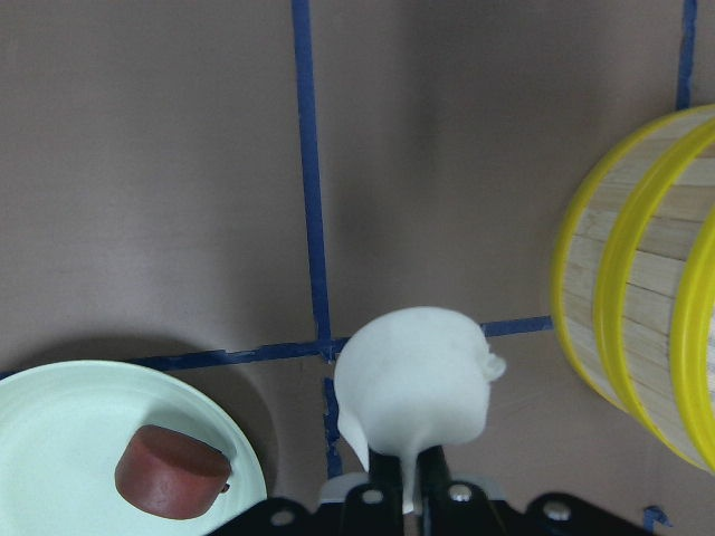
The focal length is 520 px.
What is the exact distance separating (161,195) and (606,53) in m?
0.287

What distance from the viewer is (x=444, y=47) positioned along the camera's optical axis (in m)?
0.309

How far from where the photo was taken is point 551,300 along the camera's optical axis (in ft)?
1.147

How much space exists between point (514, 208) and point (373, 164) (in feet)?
0.318

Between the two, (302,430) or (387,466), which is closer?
(387,466)

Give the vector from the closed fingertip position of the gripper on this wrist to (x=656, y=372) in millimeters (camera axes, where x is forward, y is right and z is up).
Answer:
(95, 134, 6)

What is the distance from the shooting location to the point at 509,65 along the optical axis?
0.317 m

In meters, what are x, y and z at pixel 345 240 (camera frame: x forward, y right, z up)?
(0.324, -0.010, 0.017)

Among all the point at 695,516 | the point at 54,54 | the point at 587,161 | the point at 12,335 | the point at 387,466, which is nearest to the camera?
the point at 387,466

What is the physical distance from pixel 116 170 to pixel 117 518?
0.730 feet

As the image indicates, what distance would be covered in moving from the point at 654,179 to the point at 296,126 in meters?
0.198

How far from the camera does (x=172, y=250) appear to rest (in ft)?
1.015

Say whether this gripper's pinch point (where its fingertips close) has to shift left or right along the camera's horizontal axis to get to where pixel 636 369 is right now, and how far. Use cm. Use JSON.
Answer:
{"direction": "right", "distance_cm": 13.1}

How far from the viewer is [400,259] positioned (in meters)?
0.331

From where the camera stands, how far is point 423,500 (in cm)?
12.6

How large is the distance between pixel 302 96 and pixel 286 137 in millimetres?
25

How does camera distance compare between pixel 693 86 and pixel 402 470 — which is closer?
pixel 402 470

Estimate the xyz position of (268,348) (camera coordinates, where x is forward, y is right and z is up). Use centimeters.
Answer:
(32.9, -6.0, -5.2)

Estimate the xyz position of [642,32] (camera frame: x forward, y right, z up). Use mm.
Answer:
(325, 177, 148)

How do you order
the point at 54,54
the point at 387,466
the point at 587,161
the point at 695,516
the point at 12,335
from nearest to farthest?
the point at 387,466
the point at 54,54
the point at 12,335
the point at 587,161
the point at 695,516

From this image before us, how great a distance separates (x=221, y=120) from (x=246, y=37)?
0.048 metres

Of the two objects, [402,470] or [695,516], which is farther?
[695,516]

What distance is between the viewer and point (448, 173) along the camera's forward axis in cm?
32.4

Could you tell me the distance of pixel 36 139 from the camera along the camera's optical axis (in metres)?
0.286

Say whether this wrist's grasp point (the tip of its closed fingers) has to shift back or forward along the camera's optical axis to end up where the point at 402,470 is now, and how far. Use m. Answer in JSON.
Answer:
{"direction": "back", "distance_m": 0.024}

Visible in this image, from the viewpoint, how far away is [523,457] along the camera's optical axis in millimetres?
374

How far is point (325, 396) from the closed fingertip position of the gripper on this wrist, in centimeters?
18.7
